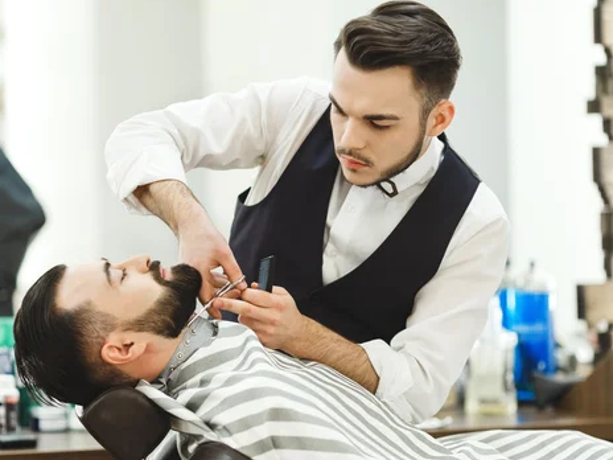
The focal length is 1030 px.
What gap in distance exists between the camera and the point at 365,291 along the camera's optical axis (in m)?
2.11

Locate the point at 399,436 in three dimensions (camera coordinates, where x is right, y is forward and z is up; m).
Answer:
(0.17, 1.86, -0.37)

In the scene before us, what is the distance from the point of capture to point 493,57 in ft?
11.3

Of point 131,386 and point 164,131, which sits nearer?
point 131,386

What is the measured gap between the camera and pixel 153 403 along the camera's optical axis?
5.64 ft

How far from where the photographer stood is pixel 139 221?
2942 millimetres

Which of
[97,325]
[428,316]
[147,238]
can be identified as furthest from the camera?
[147,238]

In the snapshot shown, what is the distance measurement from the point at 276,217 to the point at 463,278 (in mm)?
403

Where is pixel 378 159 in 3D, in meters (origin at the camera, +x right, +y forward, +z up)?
(0.14, 2.02, 0.14)

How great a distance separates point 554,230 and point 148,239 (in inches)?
54.1

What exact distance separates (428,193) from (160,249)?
3.46 ft

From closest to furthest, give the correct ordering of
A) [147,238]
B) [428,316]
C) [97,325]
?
1. [97,325]
2. [428,316]
3. [147,238]

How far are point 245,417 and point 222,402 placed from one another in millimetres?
50

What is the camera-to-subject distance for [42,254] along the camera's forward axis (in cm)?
289

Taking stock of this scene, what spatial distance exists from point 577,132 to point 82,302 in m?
2.13

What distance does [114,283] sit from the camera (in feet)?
5.93

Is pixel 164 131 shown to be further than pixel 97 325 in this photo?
Yes

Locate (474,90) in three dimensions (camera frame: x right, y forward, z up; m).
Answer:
(0.56, 3.42, 0.46)

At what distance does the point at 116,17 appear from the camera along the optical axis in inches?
116

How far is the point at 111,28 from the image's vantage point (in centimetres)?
294

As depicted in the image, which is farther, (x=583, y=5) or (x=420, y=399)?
(x=583, y=5)

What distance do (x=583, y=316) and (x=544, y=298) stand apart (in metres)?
0.12

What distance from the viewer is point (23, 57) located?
2852mm
